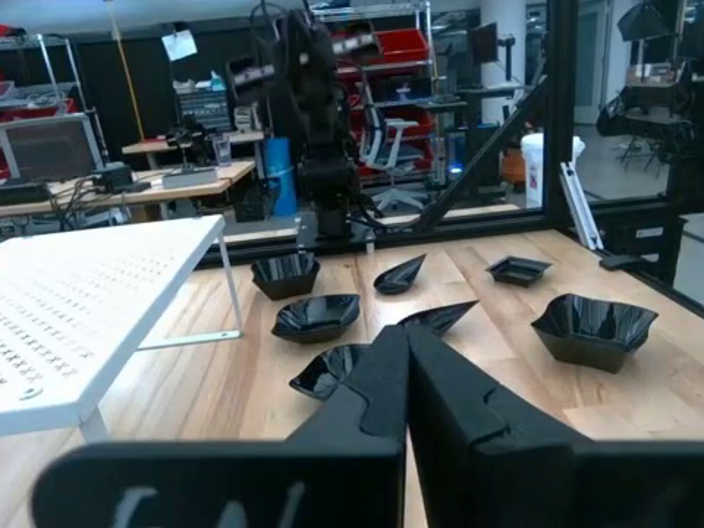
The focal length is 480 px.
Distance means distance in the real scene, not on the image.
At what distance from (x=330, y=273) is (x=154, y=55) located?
12.976 feet

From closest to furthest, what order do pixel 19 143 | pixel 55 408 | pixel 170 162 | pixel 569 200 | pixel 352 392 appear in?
pixel 352 392 → pixel 55 408 → pixel 569 200 → pixel 19 143 → pixel 170 162

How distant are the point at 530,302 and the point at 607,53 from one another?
420.4cm

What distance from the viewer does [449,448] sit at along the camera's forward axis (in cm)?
6.9

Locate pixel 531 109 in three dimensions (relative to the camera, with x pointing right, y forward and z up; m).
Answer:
(0.278, 0.727, 0.239)

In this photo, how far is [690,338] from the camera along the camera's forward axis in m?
0.426

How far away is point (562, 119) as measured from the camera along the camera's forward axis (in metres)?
0.710

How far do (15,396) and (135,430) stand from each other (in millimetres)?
213

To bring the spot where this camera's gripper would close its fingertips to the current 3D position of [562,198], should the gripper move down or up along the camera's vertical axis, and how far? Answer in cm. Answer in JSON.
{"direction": "up", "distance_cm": 12.4}

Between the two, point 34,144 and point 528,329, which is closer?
point 528,329

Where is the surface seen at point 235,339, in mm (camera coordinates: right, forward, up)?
(-128, 527, -84)

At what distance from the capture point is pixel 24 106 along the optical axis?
352.3cm

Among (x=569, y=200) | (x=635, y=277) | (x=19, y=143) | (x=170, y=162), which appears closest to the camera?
(x=635, y=277)

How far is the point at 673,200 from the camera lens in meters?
0.729

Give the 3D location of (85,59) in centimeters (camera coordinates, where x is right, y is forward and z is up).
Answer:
(-211.2, 381.2, 162.5)

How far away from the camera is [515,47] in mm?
3525

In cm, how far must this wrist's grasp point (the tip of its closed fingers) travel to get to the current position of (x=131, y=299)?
23.5

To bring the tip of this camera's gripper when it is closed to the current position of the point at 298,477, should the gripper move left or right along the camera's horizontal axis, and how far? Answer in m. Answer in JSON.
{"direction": "left", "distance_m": 0.017}

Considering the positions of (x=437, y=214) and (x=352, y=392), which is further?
(x=437, y=214)

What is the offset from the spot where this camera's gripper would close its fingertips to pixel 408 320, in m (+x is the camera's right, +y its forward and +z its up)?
(0.045, 0.372, -0.037)

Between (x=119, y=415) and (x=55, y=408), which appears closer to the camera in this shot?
(x=55, y=408)

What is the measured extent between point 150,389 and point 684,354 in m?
0.485

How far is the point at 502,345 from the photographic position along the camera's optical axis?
17.64 inches

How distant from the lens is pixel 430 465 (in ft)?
0.261

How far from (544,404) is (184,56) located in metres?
4.212

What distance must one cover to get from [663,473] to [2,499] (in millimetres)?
419

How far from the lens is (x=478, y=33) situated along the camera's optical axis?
11.403 feet
